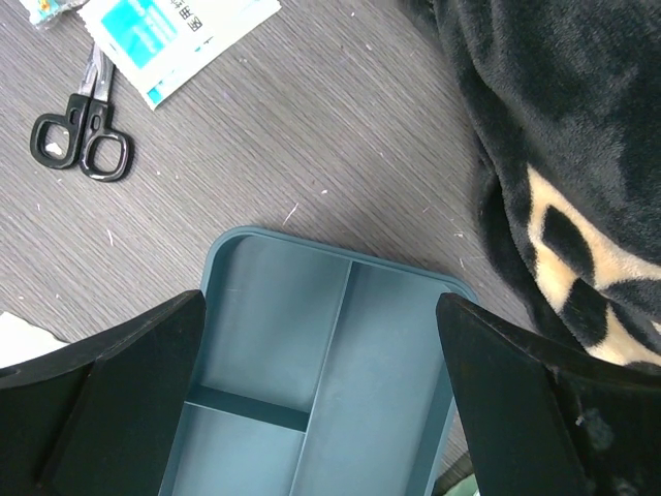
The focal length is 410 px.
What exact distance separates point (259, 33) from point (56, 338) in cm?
22.9

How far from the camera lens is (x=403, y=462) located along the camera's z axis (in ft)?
0.845

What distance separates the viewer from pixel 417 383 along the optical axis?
10.02 inches

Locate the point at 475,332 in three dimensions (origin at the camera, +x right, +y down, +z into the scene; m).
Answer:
(0.042, 0.022, 0.113)

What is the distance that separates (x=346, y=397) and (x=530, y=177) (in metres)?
0.167

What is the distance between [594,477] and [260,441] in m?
0.222

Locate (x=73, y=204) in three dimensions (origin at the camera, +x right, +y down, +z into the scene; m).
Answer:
(-0.157, -0.030, 0.251)

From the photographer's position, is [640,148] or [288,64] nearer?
[640,148]

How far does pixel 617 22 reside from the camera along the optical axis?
135 mm

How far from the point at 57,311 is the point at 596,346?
323mm

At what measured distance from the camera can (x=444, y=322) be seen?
0.143m

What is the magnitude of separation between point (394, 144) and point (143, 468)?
207 mm

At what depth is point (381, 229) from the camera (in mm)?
249

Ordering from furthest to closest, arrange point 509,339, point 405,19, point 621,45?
point 405,19
point 621,45
point 509,339

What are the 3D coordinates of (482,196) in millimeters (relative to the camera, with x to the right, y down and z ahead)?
(89, -31, 227)

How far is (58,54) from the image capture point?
24.5cm

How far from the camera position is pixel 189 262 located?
0.826ft

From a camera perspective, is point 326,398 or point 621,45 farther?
point 326,398

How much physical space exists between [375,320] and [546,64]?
6.29 inches

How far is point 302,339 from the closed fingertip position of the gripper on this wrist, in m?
0.111

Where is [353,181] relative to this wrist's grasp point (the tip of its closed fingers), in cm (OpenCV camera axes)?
(2.0, -6.1, 9.8)

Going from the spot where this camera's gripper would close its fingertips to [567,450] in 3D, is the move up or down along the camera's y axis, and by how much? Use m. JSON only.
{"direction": "down", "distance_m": 0.017}

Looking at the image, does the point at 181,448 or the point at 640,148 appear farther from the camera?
the point at 181,448

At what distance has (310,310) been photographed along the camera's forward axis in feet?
0.828

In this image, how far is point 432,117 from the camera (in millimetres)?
244

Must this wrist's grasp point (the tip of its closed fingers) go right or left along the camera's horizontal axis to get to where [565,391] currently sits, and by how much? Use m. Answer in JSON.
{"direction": "right", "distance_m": 0.045}

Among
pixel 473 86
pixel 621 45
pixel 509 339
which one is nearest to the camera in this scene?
pixel 509 339
